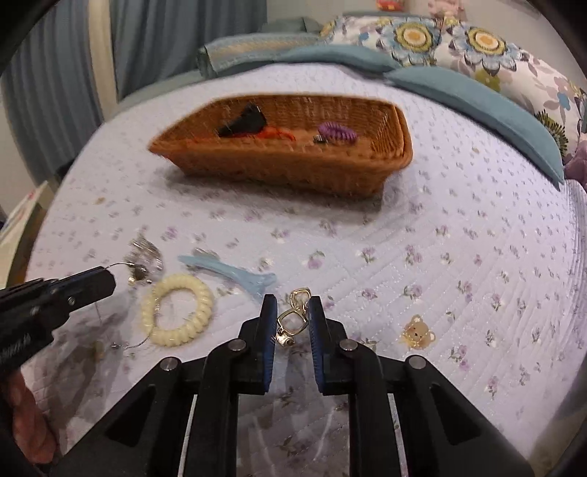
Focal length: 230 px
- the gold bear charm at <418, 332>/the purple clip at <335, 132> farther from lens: the purple clip
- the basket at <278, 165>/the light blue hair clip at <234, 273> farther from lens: the basket
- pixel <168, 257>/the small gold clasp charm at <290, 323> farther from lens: pixel <168, 257>
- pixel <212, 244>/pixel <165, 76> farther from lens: pixel <165, 76>
